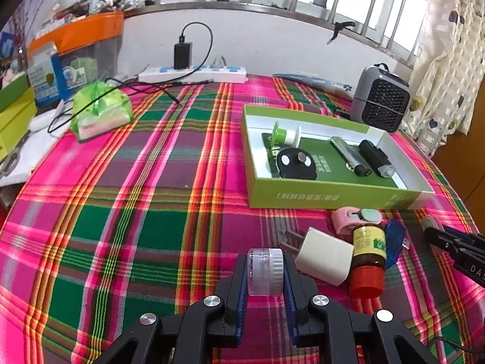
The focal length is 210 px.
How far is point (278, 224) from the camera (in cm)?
17.7
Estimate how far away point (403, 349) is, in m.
0.05
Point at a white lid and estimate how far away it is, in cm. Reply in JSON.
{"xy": [265, 271], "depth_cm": 10.3}
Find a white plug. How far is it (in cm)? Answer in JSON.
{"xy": [323, 257], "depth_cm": 14.0}
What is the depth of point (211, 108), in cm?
30.1
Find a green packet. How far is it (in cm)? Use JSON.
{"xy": [100, 112], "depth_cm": 19.5}
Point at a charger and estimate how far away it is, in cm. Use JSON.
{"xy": [183, 57], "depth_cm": 35.8}
